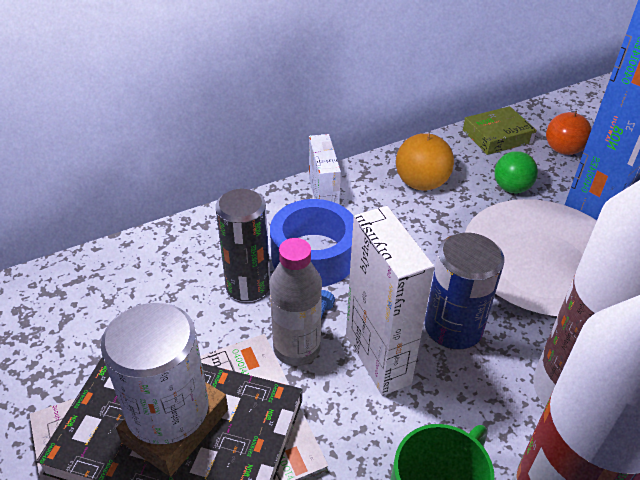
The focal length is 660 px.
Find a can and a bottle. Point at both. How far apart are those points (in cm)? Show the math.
Can: pixel (156, 372), depth ~ 50.4 cm
Bottle: pixel (296, 304), depth ~ 64.1 cm
Difference in the image plane ~ 10.8 cm
Depth difference = 64.1 - 50.4 = 13.7 cm
Distance = sqrt(difference in the image plane**2 + depth difference**2) = sqrt(10.8**2 + 13.7**2) = 17.4 cm
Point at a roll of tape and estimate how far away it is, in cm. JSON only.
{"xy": [321, 224], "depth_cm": 84.4}
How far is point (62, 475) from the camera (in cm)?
60.3
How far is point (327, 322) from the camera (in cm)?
75.6
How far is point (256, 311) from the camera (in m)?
0.766
